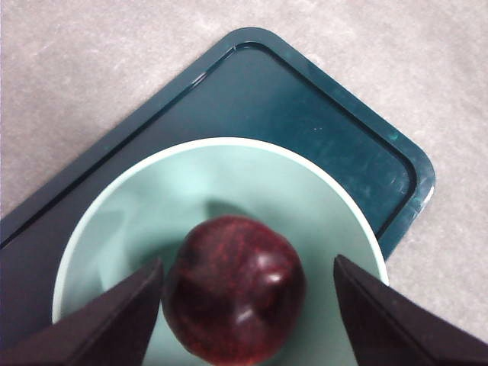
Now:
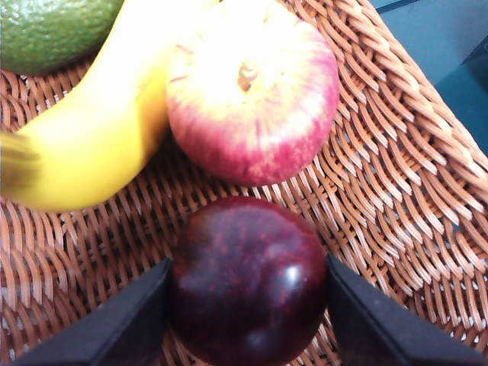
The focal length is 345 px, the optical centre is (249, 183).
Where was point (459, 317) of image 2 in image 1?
out of view
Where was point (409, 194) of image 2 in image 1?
out of view
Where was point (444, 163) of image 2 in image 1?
out of view
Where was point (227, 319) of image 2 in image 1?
moved
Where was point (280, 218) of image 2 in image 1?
moved
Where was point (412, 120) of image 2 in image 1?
out of view
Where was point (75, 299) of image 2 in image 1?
out of view
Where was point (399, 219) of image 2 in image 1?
out of view
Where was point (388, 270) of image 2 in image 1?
out of view
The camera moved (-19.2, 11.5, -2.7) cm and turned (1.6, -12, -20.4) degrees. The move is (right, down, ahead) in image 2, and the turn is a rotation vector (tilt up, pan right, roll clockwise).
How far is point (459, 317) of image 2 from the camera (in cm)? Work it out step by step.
Match in image 1: out of view, so can't triangulate
Depth by eye: about 13.6 cm
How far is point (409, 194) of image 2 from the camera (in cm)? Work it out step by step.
Match in image 1: out of view, so can't triangulate
Depth by eye: about 14.2 cm
